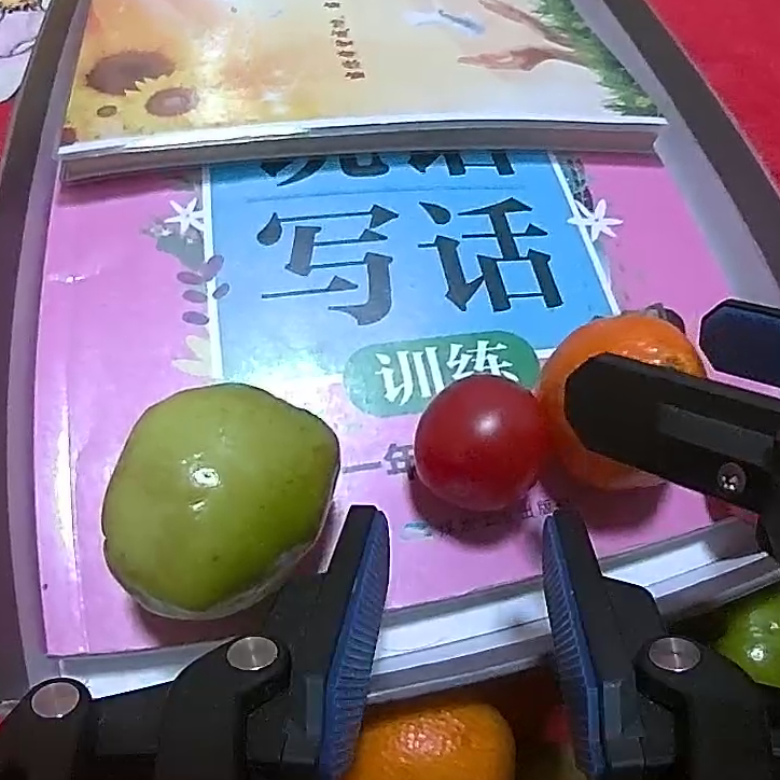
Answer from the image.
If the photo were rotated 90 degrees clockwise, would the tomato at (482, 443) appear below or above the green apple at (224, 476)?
below

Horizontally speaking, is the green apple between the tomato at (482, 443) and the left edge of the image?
yes

